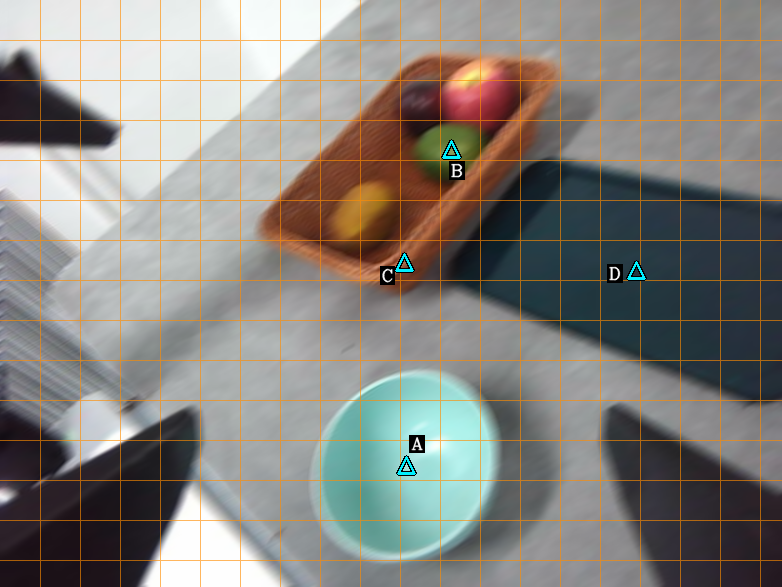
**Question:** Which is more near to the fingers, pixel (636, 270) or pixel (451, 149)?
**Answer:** Pixel (636, 270)

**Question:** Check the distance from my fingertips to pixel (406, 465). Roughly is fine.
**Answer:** 28 centimetres

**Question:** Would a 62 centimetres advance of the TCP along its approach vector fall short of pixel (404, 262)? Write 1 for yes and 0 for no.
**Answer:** 0

